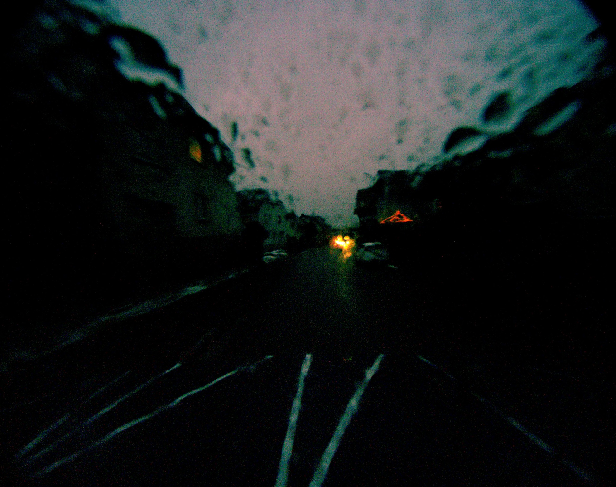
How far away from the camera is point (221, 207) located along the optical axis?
14.5m

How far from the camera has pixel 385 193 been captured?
3362 cm

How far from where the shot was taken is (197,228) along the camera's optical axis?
11.1 m

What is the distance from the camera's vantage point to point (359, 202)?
4782 cm

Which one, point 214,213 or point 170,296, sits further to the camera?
point 214,213

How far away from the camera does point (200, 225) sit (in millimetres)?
11520

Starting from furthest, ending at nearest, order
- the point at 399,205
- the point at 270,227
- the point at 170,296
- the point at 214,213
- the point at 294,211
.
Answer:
the point at 294,211 → the point at 270,227 → the point at 399,205 → the point at 214,213 → the point at 170,296

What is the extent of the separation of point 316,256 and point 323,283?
1834 cm

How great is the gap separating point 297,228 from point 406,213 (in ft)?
106

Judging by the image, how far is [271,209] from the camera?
35.9 m

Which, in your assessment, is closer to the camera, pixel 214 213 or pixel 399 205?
pixel 214 213

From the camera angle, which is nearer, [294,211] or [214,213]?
[214,213]

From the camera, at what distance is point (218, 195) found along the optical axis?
14215mm

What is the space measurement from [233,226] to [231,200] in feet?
6.58

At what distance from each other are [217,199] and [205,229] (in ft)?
9.26

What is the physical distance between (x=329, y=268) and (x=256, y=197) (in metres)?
25.0

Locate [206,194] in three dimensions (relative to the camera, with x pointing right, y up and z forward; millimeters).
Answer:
(-5888, 2979, 12456)

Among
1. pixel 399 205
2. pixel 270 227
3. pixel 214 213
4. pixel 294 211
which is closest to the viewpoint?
pixel 214 213

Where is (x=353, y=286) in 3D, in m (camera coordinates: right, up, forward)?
(1.71, -1.58, 8.40)

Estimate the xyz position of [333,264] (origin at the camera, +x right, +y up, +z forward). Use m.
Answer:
(1.92, -1.46, 17.25)

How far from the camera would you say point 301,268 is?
1428 cm

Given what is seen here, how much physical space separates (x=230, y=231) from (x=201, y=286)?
28.0 feet

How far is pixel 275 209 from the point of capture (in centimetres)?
3709
